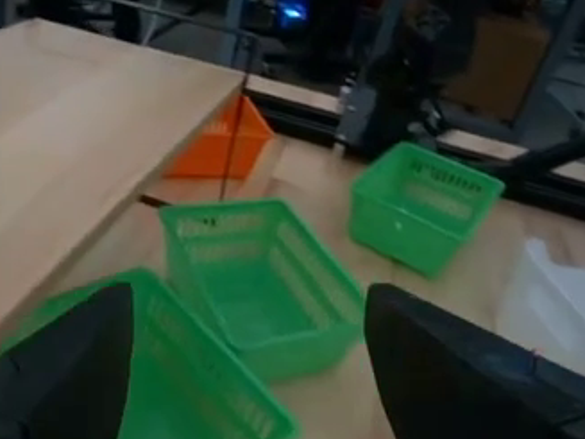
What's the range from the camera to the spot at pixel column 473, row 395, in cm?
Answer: Approx. 7.7 centimeters
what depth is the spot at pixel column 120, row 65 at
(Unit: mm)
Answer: Approx. 434 millimeters
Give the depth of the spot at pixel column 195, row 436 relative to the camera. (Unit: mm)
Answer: Approx. 351 millimeters
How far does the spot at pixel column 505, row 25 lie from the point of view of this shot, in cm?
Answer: Approx. 238.9 centimeters
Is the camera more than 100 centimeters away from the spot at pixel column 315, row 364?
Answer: No
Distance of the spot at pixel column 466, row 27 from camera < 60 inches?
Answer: Yes
